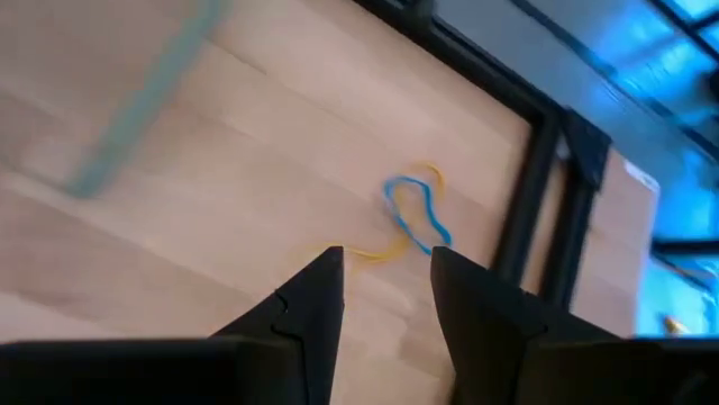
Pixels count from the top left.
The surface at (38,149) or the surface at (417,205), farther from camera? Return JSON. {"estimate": "surface at (417,205)"}
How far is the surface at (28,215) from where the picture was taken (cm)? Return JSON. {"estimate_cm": 20.1}
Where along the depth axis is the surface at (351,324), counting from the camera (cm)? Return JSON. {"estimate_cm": 25.4}
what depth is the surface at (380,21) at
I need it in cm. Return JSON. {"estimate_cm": 30.5}
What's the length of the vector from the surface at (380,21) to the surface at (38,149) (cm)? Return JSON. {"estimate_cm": 25.4}
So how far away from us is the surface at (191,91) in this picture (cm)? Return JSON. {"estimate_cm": 24.3}
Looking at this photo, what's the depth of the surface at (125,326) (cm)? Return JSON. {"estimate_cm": 20.8}
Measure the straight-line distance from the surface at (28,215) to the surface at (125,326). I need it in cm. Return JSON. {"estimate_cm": 8.1}
